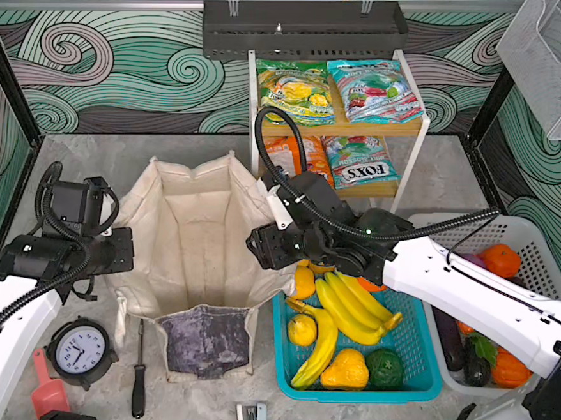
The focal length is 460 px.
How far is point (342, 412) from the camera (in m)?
0.81
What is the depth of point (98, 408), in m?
0.81
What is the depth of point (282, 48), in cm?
92.3
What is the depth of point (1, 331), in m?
0.46
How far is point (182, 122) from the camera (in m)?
1.24
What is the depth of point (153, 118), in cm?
122.4
